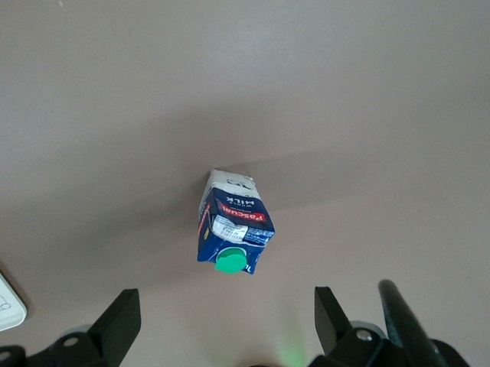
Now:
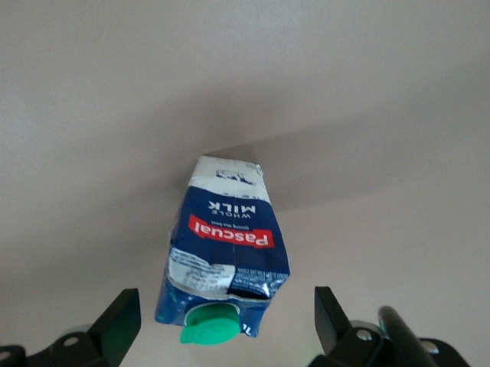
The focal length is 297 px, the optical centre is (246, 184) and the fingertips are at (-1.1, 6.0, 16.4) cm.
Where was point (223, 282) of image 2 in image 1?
[241, 234]
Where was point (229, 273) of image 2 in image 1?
[244, 229]
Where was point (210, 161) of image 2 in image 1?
[220, 173]
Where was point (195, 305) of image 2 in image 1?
[224, 248]
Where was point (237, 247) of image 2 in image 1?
[246, 219]
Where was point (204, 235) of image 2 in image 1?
[228, 212]
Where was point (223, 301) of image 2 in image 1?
[239, 246]
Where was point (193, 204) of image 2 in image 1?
[218, 197]
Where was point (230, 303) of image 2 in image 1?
[242, 248]
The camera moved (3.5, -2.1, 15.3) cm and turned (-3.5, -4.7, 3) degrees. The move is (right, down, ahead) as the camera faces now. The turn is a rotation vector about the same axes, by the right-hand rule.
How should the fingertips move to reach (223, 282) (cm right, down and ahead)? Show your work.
Match in image 1: (241, 234)
Lens distortion: small
Without the rotation = (241, 234) rotated by (3.5, 4.7, -3) degrees = (267, 215)
Shift in y = 215 - 282 = -67 px
Pixels from centre = 215 - 184 = 31 px
Depth = (focal length * move down - pixels from centre * move ahead) / shift = (297 * (-2.1) - 31 * 15.3) / (-67) = (-623.7 - 474.3) / (-67) = -1098 / (-67) = 16.4 cm
Right of the camera = (x - centre x) * depth / focal length = (223 - 246) * 16.4 / 297 = -1.3 cm
Down from the camera = (y - centre y) * depth / focal length = (282 - 184) * 16.4 / 297 = 5.4 cm
From the fingertips = (right, down, depth) - fingertips = (-1.3, 5.4, 16.4) - (-1.1, 6.0, 16.4) = (-0.2, -0.6, 0.0) cm
Between the fingers? yes
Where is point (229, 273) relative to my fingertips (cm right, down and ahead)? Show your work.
Match in image 1: (244, 229)
Lens distortion: small
Without the rotation = (244, 229) rotated by (3.5, 4.7, -3) degrees = (270, 210)
Shift in y = 210 - 273 = -63 px
Pixels from centre = 210 - 184 = 26 px
Depth = (focal length * move down - pixels from centre * move ahead) / shift = (297 * (-2.1) - 26 * 15.3) / (-63) = (-623.7 - 397.8) / (-63) = -1021.5 / (-63) = 16.2 cm
Right of the camera = (x - centre x) * depth / focal length = (229 - 246) * 16.2 / 297 = -0.9 cm
Down from the camera = (y - centre y) * depth / focal length = (273 - 184) * 16.2 / 297 = 4.9 cm
From the fingertips = (right, down, depth) - fingertips = (-0.9, 4.9, 16.2) - (-1.1, 6.0, 16.4) = (0.2, -1.1, -0.2) cm
Between the fingers? maybe
